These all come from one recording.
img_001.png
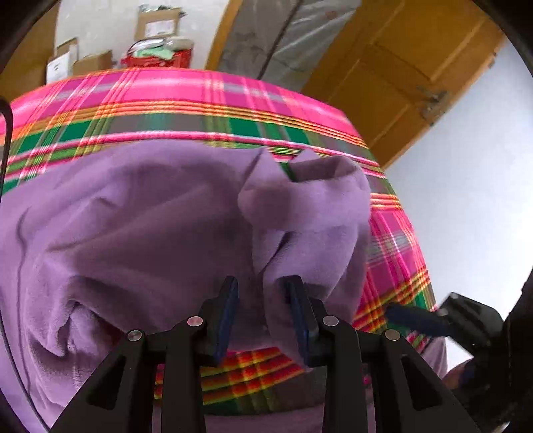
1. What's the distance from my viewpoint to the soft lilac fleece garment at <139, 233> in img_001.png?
approx. 4.5 in
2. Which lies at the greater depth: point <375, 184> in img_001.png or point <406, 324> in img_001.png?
point <375, 184> in img_001.png
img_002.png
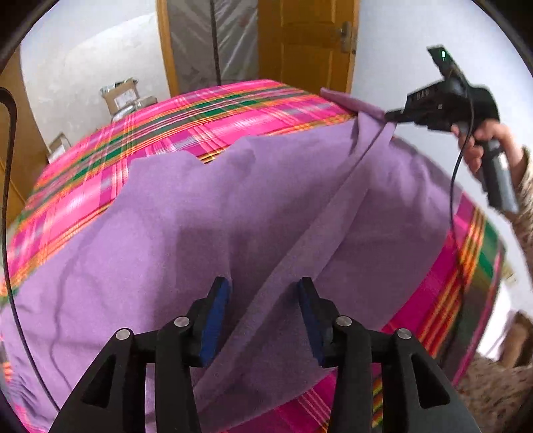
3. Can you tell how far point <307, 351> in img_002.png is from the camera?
approx. 4.1 in
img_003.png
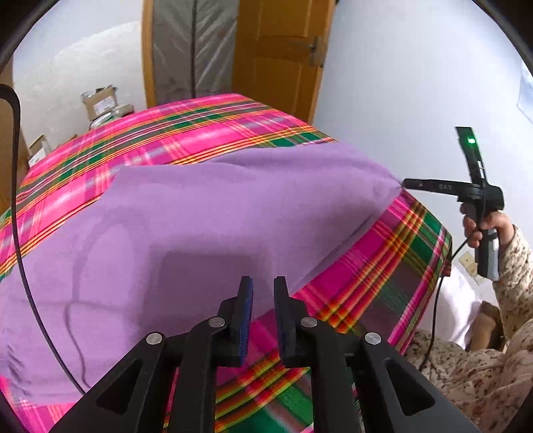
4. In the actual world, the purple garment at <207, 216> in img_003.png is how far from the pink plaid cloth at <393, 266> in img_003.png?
approx. 8.2 in
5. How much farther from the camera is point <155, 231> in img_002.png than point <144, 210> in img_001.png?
0.9 in
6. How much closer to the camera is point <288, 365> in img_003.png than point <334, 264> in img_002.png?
2.9 in
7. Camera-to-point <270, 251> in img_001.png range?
approx. 4.9 in
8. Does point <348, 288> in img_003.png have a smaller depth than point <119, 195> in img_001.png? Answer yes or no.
no
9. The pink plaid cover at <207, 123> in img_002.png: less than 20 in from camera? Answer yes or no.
yes
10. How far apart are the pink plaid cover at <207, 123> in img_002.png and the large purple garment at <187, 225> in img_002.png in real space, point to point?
approx. 9.5 in
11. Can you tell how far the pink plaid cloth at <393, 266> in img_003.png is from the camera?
approx. 7.6 in
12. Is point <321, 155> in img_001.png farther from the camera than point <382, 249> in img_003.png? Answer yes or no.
yes
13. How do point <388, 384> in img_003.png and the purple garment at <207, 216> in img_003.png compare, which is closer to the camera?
point <388, 384> in img_003.png
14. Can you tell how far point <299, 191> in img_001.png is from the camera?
approx. 4.3 in
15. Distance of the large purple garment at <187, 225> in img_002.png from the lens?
approx. 5.9 in
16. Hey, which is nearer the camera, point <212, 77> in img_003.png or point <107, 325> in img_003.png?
point <107, 325> in img_003.png
